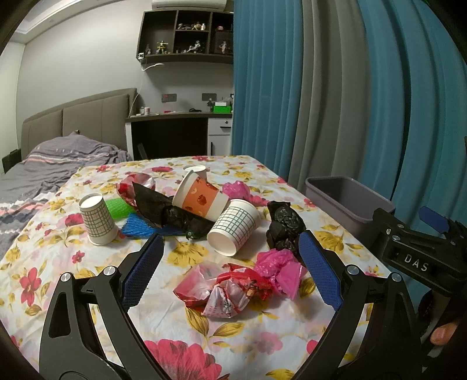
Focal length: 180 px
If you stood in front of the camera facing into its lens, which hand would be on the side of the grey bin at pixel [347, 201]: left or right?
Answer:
left
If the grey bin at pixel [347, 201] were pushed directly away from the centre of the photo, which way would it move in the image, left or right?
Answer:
right
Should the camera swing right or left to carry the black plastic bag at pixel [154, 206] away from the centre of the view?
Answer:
right
